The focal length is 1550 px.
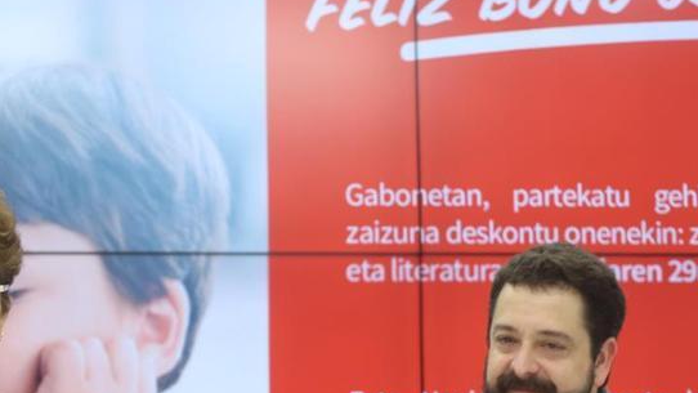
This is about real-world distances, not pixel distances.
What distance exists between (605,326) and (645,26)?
1.90 metres

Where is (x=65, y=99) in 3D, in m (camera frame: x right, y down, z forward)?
(-0.75, -0.26, 4.08)

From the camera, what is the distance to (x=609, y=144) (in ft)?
14.1

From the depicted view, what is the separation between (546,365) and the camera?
2549mm

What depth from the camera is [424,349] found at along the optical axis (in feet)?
13.8

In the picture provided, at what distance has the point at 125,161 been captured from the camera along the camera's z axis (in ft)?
13.4

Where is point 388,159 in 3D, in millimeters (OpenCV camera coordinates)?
(105, -101, 4220)

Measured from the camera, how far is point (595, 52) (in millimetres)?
4323

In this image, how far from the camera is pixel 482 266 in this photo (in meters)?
4.22

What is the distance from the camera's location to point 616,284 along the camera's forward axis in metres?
2.65

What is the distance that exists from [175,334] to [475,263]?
83 centimetres

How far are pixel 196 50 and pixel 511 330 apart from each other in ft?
5.95

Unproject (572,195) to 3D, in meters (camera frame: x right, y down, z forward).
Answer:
(0.60, 0.00, 4.26)

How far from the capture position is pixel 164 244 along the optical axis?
409 centimetres

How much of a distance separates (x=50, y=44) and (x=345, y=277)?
101 cm

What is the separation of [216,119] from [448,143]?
63cm

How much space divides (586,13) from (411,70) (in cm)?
51

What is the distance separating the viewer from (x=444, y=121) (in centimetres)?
424
